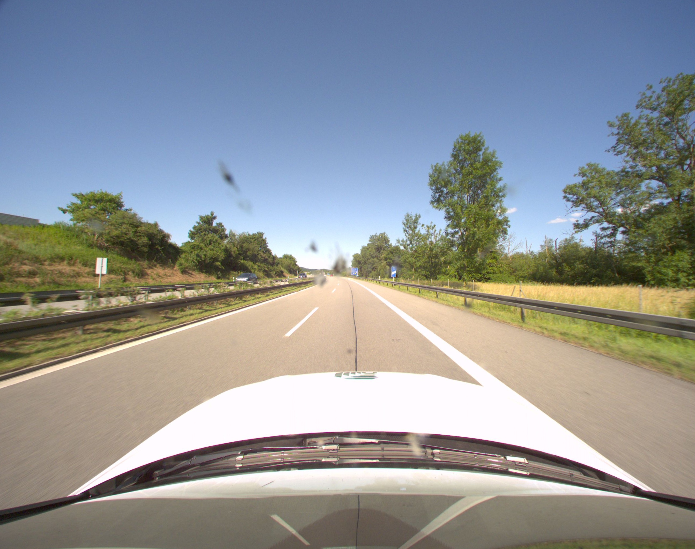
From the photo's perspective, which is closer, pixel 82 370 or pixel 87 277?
pixel 82 370

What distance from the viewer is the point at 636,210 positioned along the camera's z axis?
31.9 m

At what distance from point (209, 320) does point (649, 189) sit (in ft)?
143

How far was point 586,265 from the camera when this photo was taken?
161 feet

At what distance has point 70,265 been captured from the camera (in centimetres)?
2303

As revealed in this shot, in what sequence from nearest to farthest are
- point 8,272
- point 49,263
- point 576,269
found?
point 8,272
point 49,263
point 576,269

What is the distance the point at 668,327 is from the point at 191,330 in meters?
10.4

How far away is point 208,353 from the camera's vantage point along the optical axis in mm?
5214

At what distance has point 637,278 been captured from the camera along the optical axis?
3942 cm

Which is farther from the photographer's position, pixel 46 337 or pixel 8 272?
pixel 8 272

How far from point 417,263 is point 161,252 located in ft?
128

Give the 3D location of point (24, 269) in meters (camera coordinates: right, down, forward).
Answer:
(-23.74, -0.22, 18.84)

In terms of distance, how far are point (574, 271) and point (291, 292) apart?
49.0 metres

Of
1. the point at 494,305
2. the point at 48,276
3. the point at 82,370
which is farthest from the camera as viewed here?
the point at 48,276

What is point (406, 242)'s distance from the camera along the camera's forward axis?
4727cm

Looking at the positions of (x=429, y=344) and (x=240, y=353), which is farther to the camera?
(x=429, y=344)

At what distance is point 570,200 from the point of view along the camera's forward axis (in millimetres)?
36288

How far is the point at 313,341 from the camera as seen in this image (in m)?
6.00

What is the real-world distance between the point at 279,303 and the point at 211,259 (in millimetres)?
39835

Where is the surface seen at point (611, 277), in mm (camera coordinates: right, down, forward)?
(38810, 599, 38901)

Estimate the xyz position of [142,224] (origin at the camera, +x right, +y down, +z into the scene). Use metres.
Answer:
(-27.73, -6.36, 34.43)

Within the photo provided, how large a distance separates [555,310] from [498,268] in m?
50.1

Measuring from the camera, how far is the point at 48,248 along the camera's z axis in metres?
22.8
